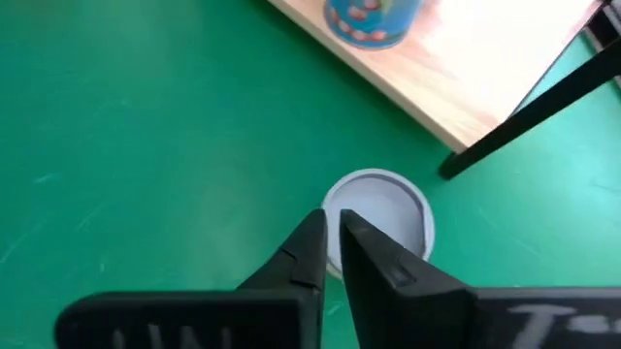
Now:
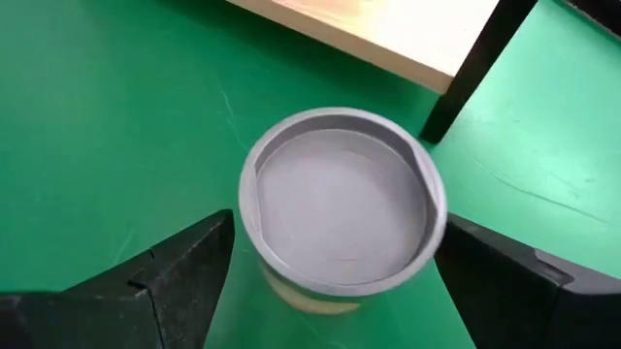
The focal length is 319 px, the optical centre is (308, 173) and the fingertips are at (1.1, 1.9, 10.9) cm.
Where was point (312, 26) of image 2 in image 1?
[379, 82]
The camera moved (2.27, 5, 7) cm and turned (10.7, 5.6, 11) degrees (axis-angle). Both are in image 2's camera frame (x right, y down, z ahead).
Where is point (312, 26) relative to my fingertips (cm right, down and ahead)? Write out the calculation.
Match in image 1: (379, 82)
Lens distortion: small
Without the rotation = (379, 82) rotated by (-10.7, -5.6, -11) degrees = (333, 136)
Shift in y = 136 − 26 = 110 px
Pixels from centre = 136 − 173 = -37 px
Depth = (focal length × move down − pixels from centre × move ahead) ÷ shift = (319 × 5 − (-37) × 7) ÷ 110 = (1595 − (-259)) ÷ 110 = 1854 ÷ 110 = 16.9 cm
Right of the camera = (x − centre x) × depth ÷ focal length = (312 − 308) × 16.9 ÷ 319 = 0.2 cm
Down from the camera = (y − centre y) × depth ÷ focal length = (26 − 173) × 16.9 ÷ 319 = -7.8 cm
From the fingertips = (right, down, depth) − fingertips = (0.2, -7.8, 16.9) − (1.1, 1.9, 10.9) = (-0.9, -9.7, 6.0) cm
Would the fingertips close on that exact spot? no
